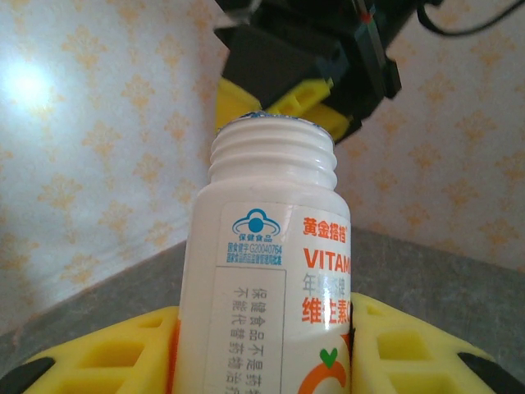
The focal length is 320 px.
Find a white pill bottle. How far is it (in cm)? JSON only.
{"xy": [265, 312], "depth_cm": 6.2}
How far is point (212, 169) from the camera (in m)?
0.083
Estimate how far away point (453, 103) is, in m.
0.567
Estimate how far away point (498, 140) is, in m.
0.543
